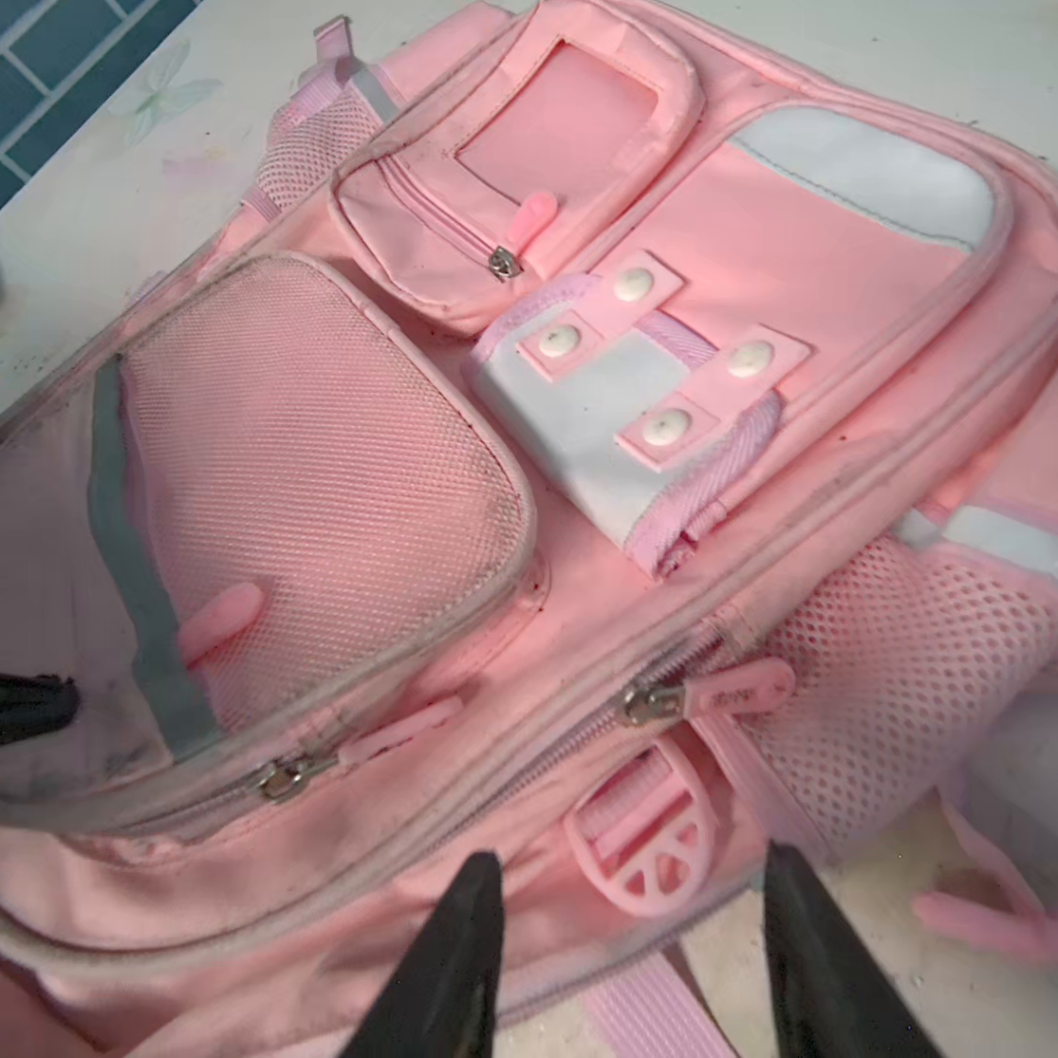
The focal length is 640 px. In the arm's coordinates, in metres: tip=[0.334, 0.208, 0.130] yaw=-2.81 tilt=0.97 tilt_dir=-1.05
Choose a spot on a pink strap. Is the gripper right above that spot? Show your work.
Pink strap: pixel (652, 1020)
Going straight down, the gripper lands at: (674, 877)
Error right in the picture ≈ -0.022 m
Error up in the picture ≈ -0.035 m
Picture right, in the arm's axes = (cos(yaw), sin(yaw)) = (cos(-2.81), sin(-2.81)) = (-0.946, -0.326)
Picture up, in the arm's axes = (-sin(yaw), cos(yaw)) = (0.326, -0.946)
Move = error right · picture right + error up · picture up = -0.022 · (-0.946, -0.326) + (-0.035) · (0.326, -0.946) = (0.009, 0.040) m
New position = tip + move = (0.334, 0.208) + (0.009, 0.040) = (0.343, 0.248) m
Distance to move = √(0.009² + 0.040²) = 0.041 m
Lined up (within 0.02 m)? 0.041 ≥ 0.02, so no
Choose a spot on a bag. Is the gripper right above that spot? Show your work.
Bag: pixel (583, 498)
Going straight down, the gripper lands at: (674, 877)
Error right in the picture ≈ -0.021 m
Error up in the picture ≈ 0.087 m
Picture right, in the arm's axes = (cos(yaw), sin(yaw)) = (cos(-2.81), sin(-2.81)) = (-0.946, -0.326)
Picture up, in the arm's axes = (-sin(yaw), cos(yaw)) = (0.326, -0.946)
Move = error right · picture right + error up · picture up = -0.021 · (-0.946, -0.326) + 0.087 · (0.326, -0.946) = (0.048, -0.075) m
New position = tip + move = (0.334, 0.208) + (0.048, -0.075) = (0.382, 0.133) m
Distance to move = √(0.048² + (-0.075)²) = 0.089 m
Lined up (within 0.02 m)? 0.089 ≥ 0.02, so no
